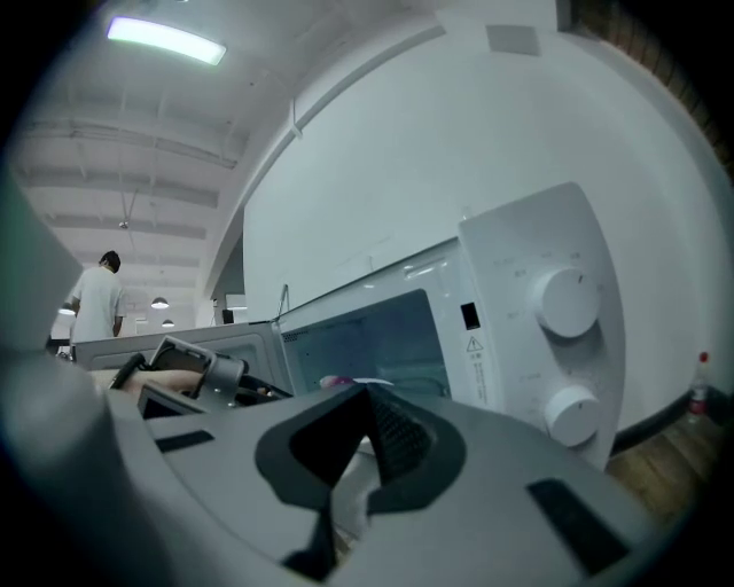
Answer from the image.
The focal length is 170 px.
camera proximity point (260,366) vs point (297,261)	Point (260,366)
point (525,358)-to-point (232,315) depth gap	80.0 in
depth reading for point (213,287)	117.6 in
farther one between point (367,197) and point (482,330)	Point (367,197)
